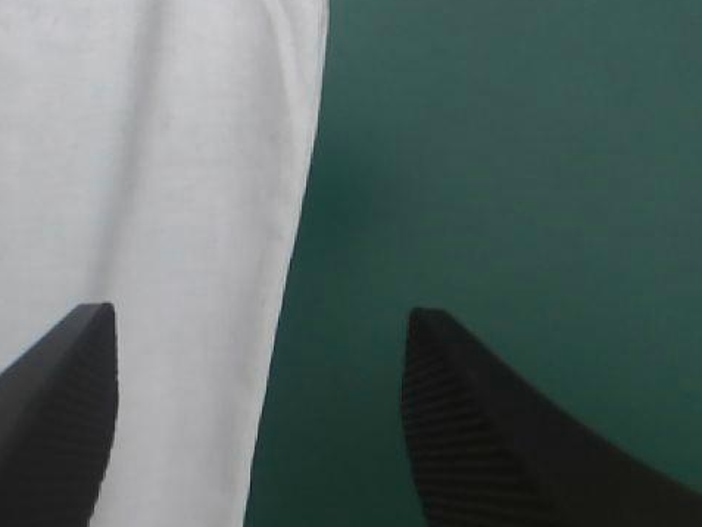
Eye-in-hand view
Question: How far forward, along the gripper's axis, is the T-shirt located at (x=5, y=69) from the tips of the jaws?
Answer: 10.9 cm.

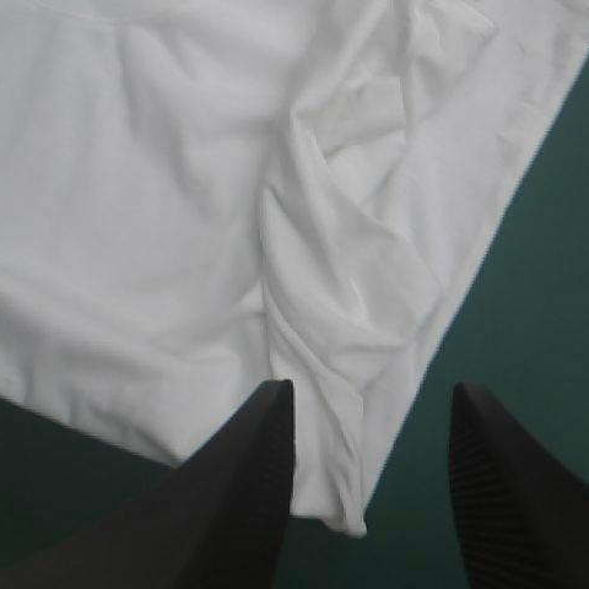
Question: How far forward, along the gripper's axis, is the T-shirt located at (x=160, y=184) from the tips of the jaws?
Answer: 18.8 cm.

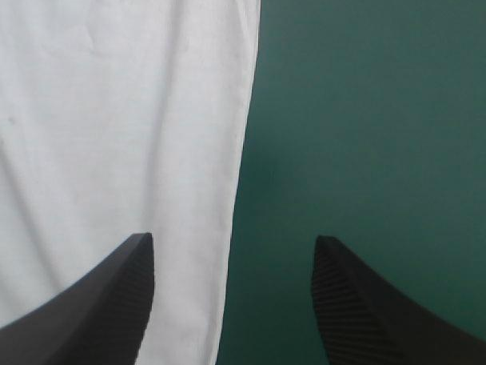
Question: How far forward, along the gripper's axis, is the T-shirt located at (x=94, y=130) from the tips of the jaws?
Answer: 13.9 cm.

